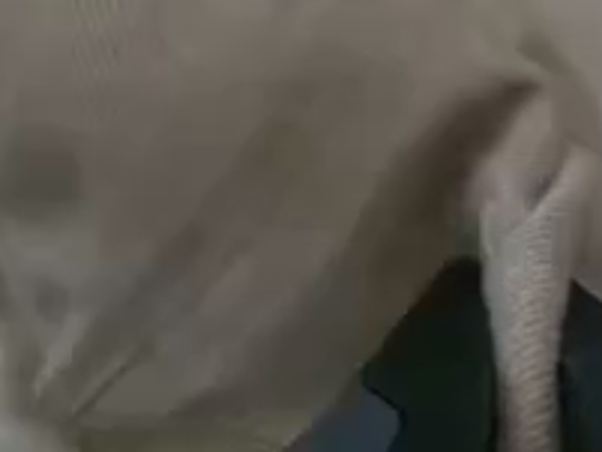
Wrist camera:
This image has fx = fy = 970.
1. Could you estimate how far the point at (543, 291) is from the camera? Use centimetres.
8.9
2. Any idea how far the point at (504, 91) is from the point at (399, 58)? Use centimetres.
1.2
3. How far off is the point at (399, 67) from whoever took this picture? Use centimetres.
10.9
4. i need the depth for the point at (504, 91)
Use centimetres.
10.8
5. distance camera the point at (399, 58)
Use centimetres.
10.9
